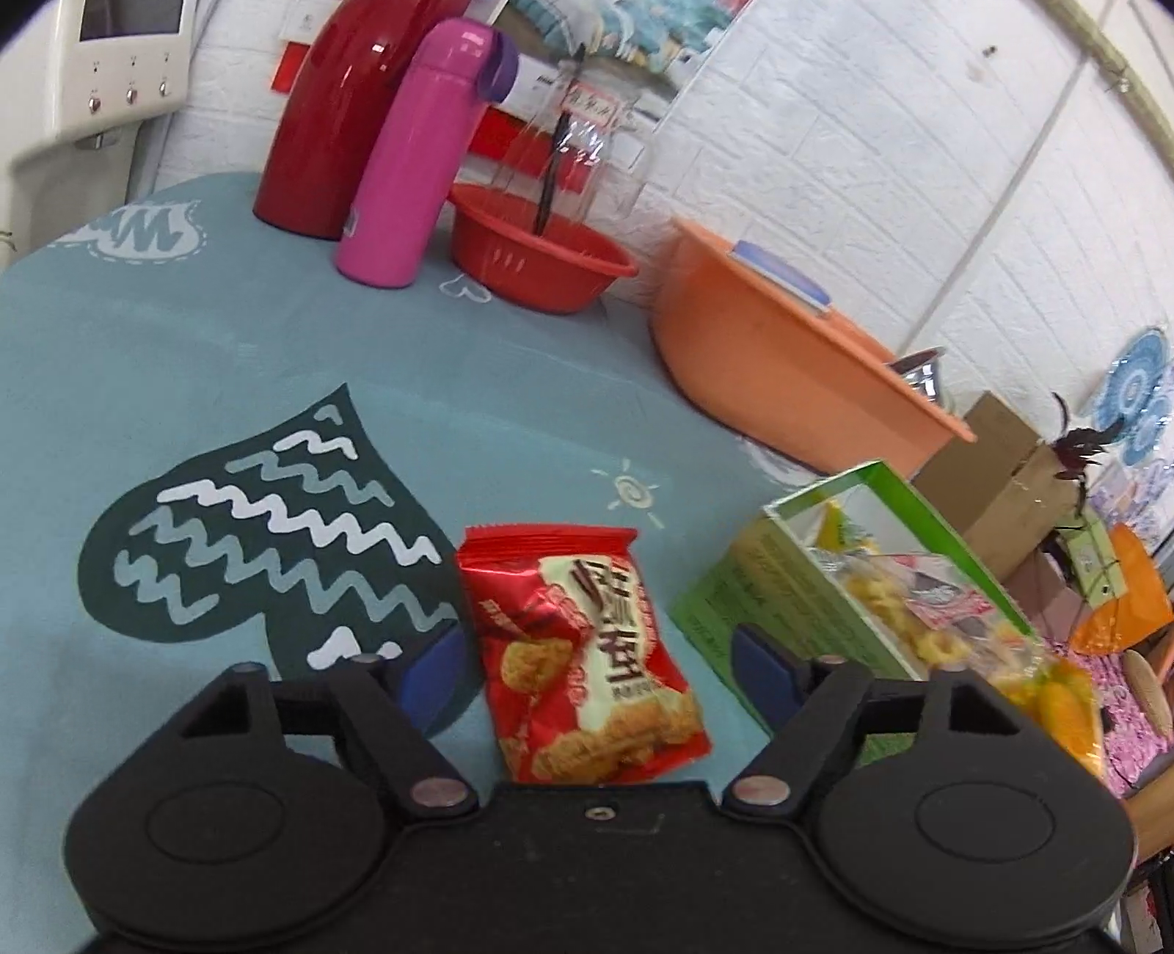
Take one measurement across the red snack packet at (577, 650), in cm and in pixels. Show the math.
True span ≈ 5.5 cm
Edges: (484, 672), (658, 632)
Span in the image = √((658 - 484)² + (672 - 632)²) = 179 px
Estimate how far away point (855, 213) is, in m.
0.531
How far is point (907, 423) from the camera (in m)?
0.406
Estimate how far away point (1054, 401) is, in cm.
74.1
